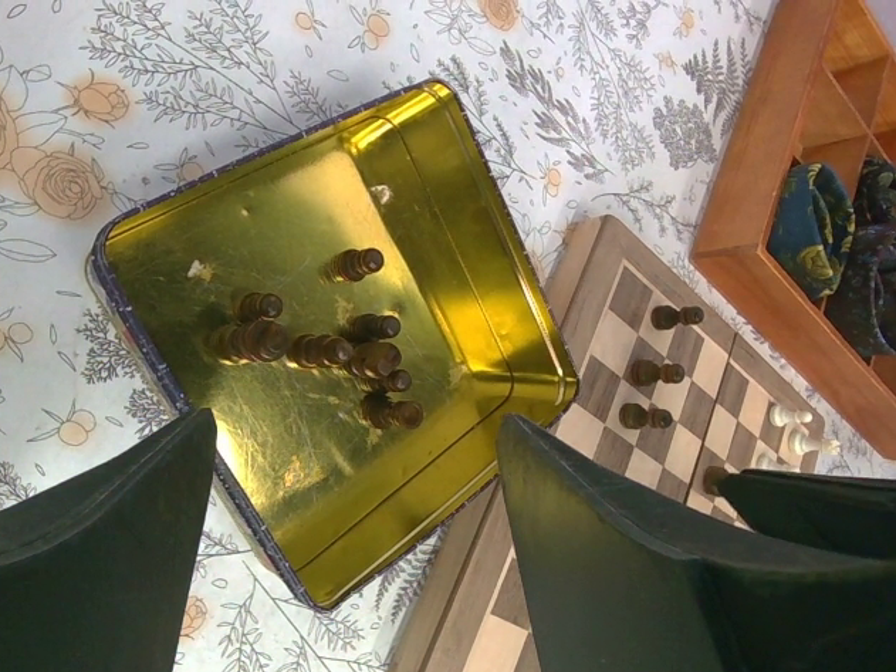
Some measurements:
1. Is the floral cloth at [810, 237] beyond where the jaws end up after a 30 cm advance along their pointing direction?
No.
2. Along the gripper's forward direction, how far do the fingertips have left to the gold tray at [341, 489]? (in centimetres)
5.4 cm.
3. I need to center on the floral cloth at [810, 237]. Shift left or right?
Right.
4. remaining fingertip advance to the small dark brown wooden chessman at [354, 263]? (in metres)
0.131 m.
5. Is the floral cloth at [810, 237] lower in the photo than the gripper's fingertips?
No.
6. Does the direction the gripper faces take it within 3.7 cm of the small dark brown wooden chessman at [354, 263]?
No.
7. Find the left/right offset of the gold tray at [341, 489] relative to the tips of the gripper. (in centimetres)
1.0 cm to the left.
